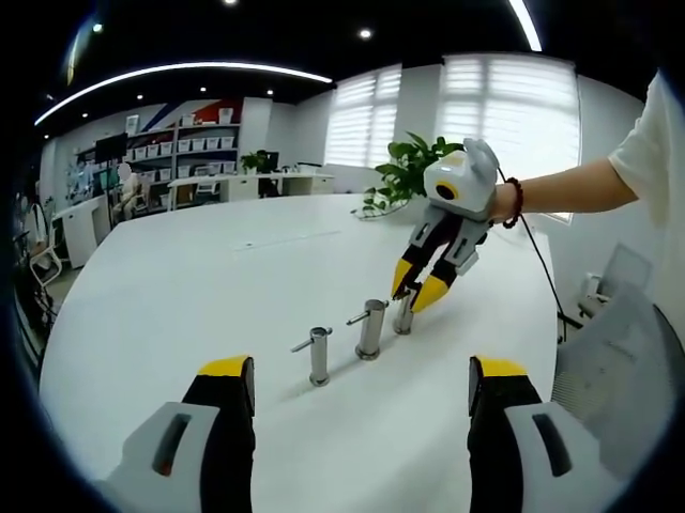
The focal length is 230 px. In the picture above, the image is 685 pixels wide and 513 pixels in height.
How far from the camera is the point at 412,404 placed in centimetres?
17.2

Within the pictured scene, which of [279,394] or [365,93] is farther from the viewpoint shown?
[365,93]

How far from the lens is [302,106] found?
4550 millimetres

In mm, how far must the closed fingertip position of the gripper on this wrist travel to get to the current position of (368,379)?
100

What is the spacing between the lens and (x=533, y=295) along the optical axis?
391 mm

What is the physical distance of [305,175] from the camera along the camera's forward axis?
3.199m

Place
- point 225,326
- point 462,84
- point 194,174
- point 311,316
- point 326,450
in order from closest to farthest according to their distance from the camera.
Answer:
point 326,450 < point 225,326 < point 311,316 < point 462,84 < point 194,174

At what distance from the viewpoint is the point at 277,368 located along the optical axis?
19.5 cm

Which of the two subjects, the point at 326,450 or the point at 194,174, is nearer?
the point at 326,450

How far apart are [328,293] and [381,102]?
12.059 feet

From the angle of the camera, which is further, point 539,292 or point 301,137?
point 301,137

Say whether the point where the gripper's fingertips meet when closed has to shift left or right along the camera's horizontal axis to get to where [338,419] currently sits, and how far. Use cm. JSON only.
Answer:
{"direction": "left", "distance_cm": 1.9}

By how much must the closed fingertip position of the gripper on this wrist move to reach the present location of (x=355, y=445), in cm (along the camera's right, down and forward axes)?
(-0.4, 8.4, 1.7)

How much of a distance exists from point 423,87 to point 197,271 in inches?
129.75

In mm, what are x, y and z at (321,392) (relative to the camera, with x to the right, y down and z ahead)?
(-32, 119, 178)

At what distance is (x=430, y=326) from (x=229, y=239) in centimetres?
47.4

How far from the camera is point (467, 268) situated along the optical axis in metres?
0.231

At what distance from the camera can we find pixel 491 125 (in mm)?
1836

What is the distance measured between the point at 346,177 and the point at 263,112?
3.021 meters

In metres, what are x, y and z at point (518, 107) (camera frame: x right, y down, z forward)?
(1.729, -1.644, 1.522)

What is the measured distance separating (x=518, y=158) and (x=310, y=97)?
4.695m

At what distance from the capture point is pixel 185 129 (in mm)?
3241

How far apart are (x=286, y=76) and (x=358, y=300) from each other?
5.526 m

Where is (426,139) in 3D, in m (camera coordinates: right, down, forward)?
(0.891, -1.555, 2.504)

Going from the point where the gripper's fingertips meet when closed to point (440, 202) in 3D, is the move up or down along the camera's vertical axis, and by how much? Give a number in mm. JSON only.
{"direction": "up", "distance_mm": 127}

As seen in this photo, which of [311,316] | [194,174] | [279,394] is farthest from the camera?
[194,174]

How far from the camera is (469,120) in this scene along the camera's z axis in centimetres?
201.7
